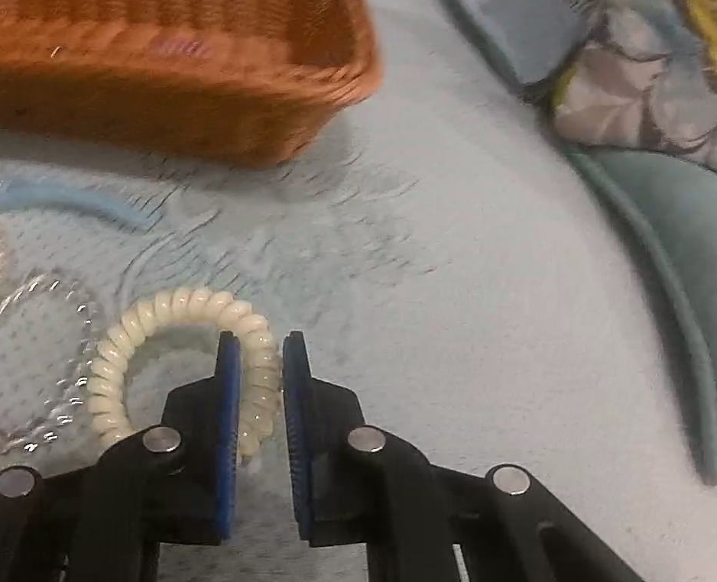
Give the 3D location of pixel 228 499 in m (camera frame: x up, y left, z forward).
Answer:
(-0.035, 0.020, 0.071)

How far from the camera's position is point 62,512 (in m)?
0.059

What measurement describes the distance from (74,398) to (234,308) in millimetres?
59

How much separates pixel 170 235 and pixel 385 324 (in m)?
0.091

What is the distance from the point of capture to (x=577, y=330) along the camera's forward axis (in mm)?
223

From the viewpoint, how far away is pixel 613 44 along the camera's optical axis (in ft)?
0.948

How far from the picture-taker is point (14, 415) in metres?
0.112

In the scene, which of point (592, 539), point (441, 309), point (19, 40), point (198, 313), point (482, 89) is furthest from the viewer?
point (482, 89)

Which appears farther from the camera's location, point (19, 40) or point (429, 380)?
point (19, 40)

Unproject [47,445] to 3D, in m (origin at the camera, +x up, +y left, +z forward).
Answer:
(-0.049, 0.088, 0.111)

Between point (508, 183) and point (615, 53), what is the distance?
0.151m

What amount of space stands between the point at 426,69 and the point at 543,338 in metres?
0.266

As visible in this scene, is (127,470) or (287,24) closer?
(127,470)

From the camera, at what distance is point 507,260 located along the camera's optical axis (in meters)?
0.234

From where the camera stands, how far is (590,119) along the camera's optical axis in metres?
0.329

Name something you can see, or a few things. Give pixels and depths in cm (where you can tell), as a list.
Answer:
- hair clip (69, 202): 16.5 cm
- cream tie (181, 327)
- clear bracelet (27, 358)
- basket (111, 91): 15.1 cm

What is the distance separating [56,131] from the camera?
0.599 ft

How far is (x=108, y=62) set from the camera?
0.444ft
